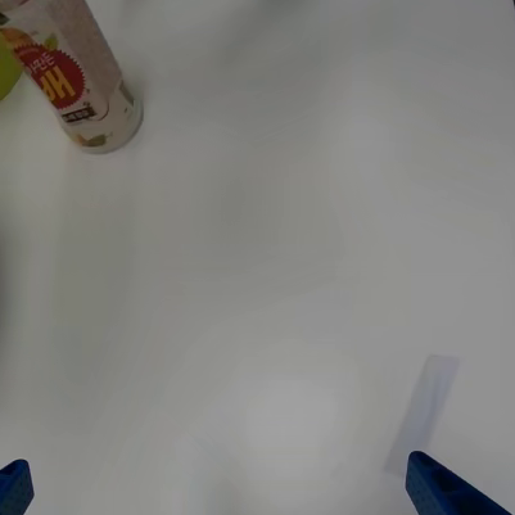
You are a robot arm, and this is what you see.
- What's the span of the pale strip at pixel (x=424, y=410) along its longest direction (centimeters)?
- At full length, the pale strip at pixel (x=424, y=410) measures close to 8.3 centimeters.
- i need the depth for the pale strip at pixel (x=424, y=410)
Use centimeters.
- The camera is separated from the pale strip at pixel (x=424, y=410) by 31.7 centimeters.
